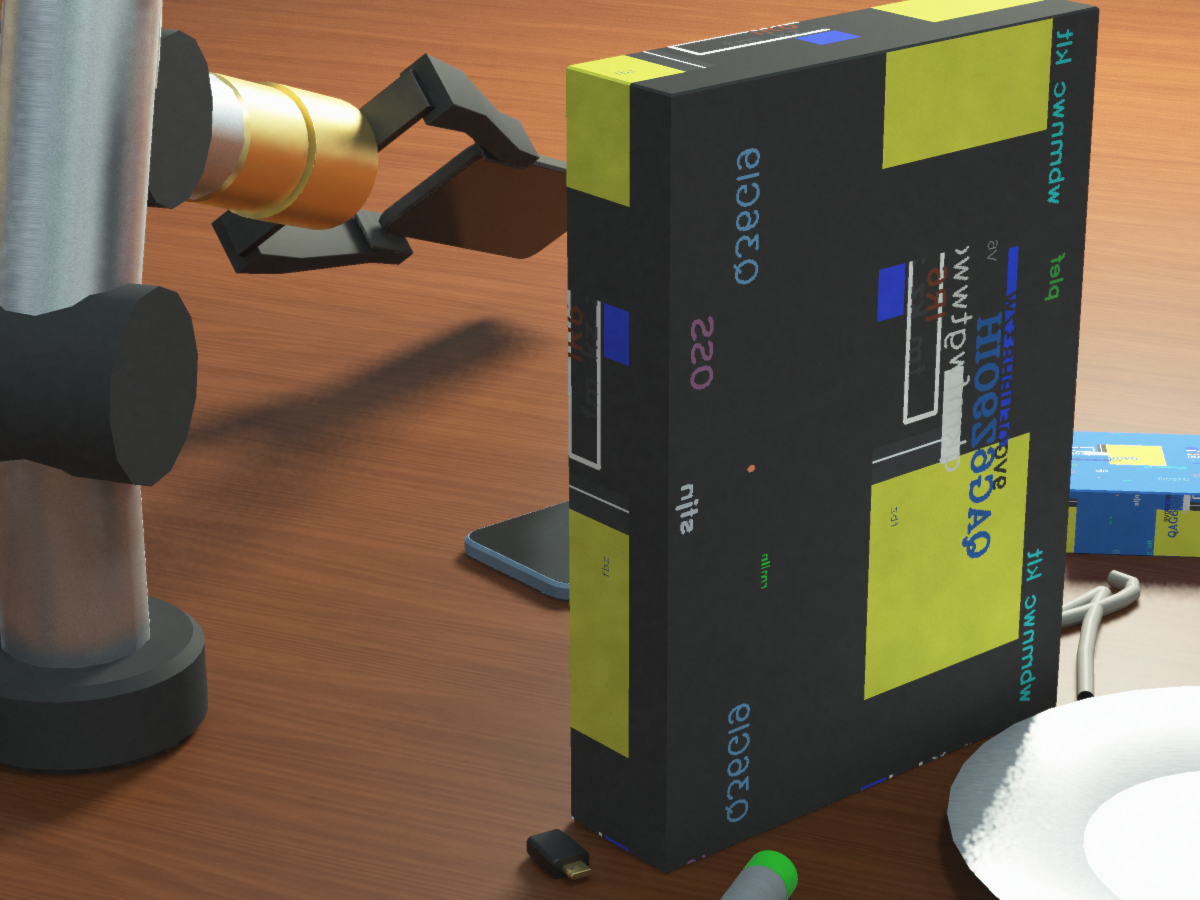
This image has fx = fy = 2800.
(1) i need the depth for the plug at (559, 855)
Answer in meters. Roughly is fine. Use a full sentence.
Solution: Judging by eye, the plug at (559, 855) is 0.94 m from the camera.
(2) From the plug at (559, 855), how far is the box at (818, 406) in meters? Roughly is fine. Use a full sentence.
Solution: The segment joining the plug at (559, 855) and the box at (818, 406) has a length of 0.17 m.
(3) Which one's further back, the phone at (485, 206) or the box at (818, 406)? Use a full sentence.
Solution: Between the phone at (485, 206) and the box at (818, 406), the more distant from the lens is the phone.
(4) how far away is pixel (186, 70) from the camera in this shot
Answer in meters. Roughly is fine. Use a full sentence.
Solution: Pixel (186, 70) has a depth from the camera of 1.14 m.
